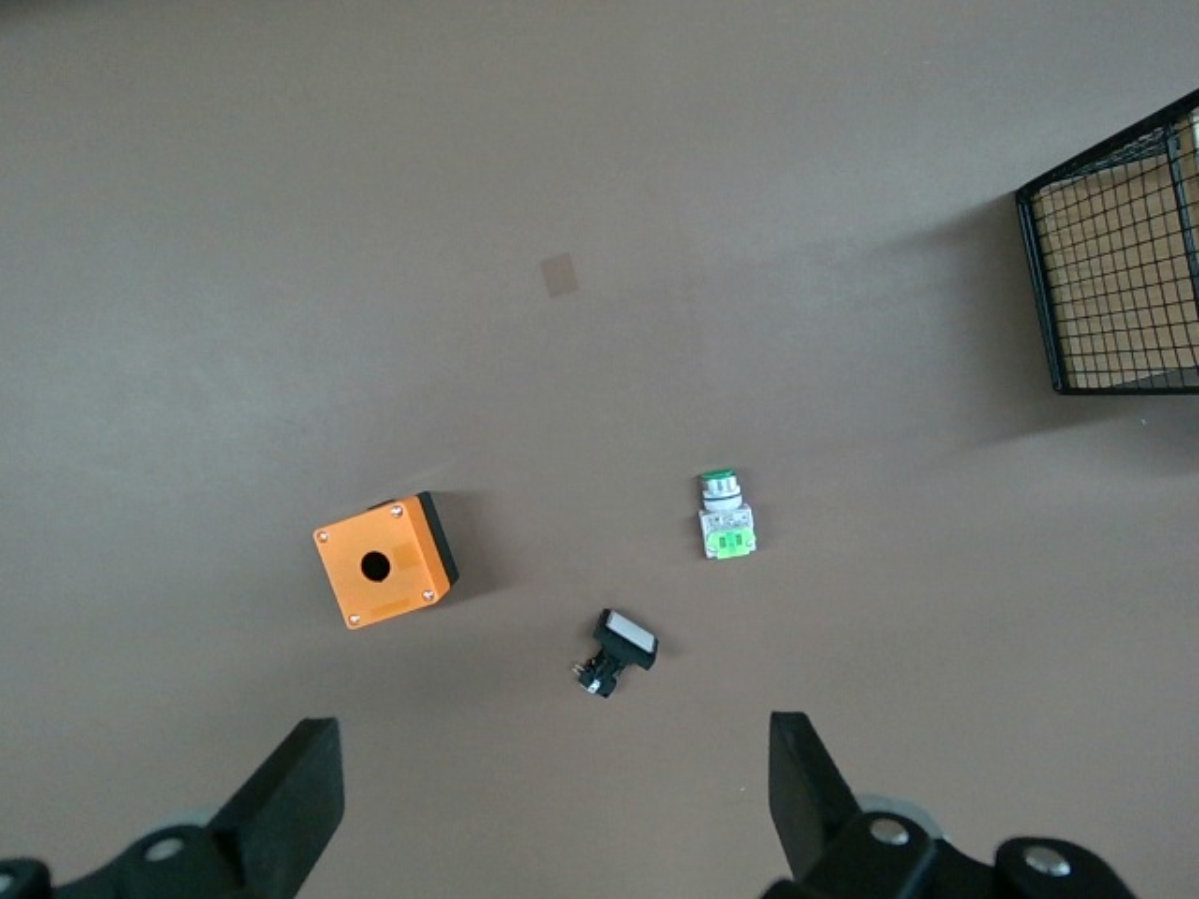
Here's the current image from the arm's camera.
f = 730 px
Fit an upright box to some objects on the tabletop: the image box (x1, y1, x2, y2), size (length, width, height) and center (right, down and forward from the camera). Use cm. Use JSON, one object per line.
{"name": "orange control box", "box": [313, 493, 457, 629], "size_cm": [7.9, 7.7, 6.7], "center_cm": [-15.2, 7.8, 54.6]}

